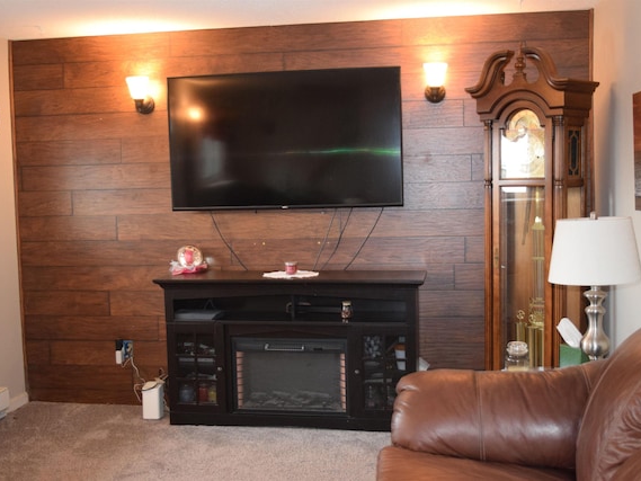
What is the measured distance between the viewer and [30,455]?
3.98 m

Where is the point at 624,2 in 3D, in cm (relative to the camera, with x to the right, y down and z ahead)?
(143, -112, 373)

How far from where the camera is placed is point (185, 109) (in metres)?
4.52

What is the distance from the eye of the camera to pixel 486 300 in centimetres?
408

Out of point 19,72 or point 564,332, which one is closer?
point 564,332

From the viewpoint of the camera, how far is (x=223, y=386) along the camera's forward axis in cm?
434

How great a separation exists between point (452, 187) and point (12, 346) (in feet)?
9.25

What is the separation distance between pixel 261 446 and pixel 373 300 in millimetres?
1049

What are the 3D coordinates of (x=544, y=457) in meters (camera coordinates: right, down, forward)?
(0.72, 0.70, 2.54)

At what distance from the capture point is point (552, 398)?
8.59 ft

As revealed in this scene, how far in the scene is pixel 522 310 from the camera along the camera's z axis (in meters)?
4.02

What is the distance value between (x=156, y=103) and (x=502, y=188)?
6.85 ft

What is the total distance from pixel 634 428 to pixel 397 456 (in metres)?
0.76

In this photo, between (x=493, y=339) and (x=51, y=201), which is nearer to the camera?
(x=493, y=339)

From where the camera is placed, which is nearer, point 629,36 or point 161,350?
point 629,36

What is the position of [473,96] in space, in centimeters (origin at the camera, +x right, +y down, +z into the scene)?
(77, -73, 399)

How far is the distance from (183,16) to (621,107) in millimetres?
2320

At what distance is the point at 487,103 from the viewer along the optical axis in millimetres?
3958

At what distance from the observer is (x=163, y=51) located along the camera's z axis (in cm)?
465

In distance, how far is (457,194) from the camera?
4451 millimetres

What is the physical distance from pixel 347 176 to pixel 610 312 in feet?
5.18
